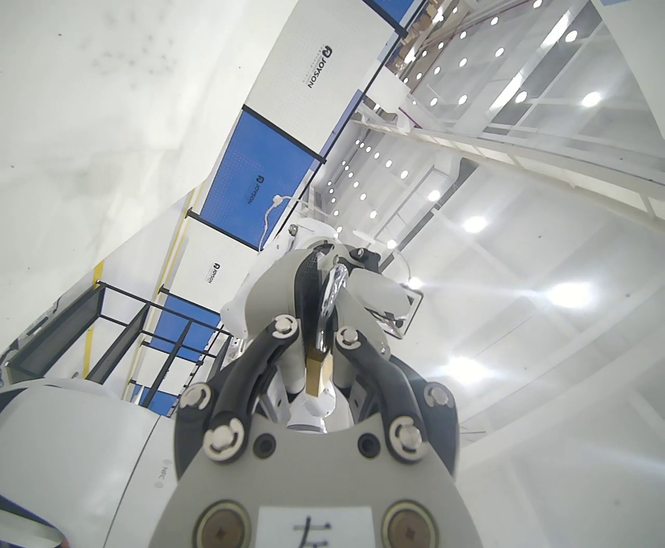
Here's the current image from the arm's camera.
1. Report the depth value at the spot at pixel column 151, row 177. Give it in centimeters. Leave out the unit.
33.9
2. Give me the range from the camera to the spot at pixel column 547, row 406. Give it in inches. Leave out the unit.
240.9
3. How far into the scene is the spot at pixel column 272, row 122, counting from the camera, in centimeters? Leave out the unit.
278.8
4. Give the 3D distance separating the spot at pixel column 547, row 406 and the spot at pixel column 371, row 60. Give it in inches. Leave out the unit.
341.5
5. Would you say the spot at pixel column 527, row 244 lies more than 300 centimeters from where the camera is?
Yes
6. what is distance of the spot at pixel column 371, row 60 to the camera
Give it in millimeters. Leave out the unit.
2424
